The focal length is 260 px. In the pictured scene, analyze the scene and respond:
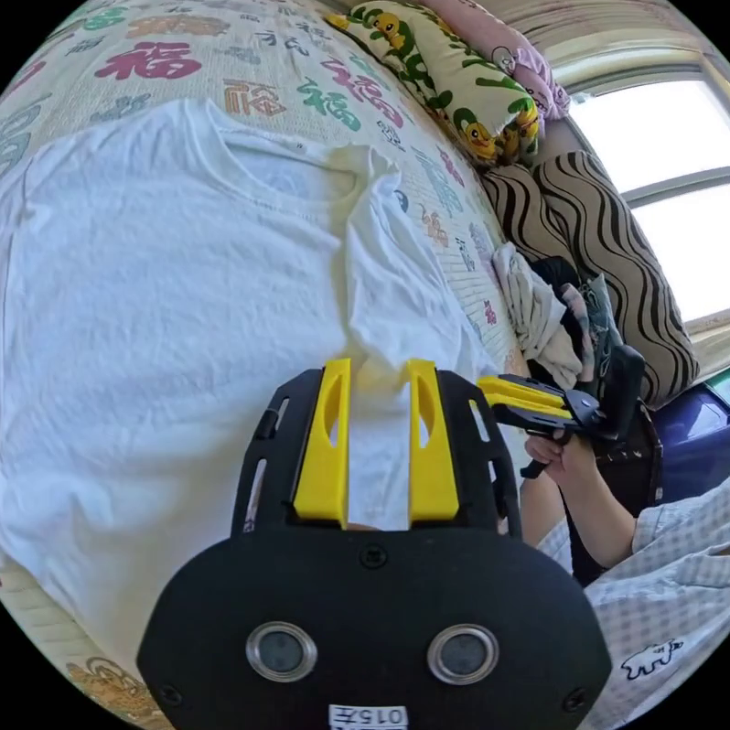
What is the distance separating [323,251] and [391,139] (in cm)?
34.3

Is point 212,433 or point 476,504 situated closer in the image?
point 476,504

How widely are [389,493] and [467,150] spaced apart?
1.160 m

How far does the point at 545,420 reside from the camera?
19.3 cm

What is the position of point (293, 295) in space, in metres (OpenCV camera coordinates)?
(-0.053, -0.050, 0.180)

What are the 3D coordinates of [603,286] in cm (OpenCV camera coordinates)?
(65.9, -21.4, 50.1)

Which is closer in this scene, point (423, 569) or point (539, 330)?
point (423, 569)

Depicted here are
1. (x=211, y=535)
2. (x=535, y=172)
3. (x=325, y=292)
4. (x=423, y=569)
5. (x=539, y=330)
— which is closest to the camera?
(x=423, y=569)

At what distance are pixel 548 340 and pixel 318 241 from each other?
0.621 m

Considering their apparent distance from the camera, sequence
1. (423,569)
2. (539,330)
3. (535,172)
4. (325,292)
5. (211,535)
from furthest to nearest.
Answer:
(535,172) → (539,330) → (325,292) → (211,535) → (423,569)

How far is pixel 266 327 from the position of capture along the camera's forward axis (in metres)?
0.163

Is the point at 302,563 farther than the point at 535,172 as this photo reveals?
No

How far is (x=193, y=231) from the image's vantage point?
0.443 feet

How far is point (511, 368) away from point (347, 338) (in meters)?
0.425

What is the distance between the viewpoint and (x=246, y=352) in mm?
151

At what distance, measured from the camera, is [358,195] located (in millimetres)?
240

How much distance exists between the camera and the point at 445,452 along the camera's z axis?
0.248 feet

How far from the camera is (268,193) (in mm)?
176

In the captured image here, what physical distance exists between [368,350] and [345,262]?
82 millimetres

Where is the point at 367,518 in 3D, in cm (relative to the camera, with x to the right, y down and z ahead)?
(0.0, 12.2, 18.5)

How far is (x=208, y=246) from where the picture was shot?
14.2cm

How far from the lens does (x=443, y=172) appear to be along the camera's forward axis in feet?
1.605

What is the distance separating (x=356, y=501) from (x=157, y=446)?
14.0 centimetres
